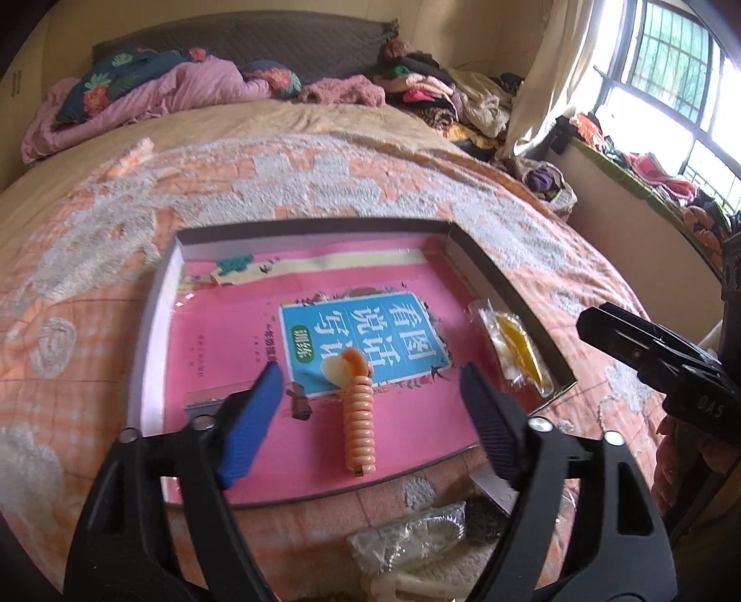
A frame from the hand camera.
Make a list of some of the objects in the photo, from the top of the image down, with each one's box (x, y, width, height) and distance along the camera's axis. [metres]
- pink book: [164, 240, 335, 265]; 0.250 m
- clear plastic packet: [469, 300, 85, 98]; 0.191 m
- yellow item in plastic: [495, 312, 58, 83]; 0.200 m
- orange spiral hair tie: [341, 348, 35, 129]; 0.165 m

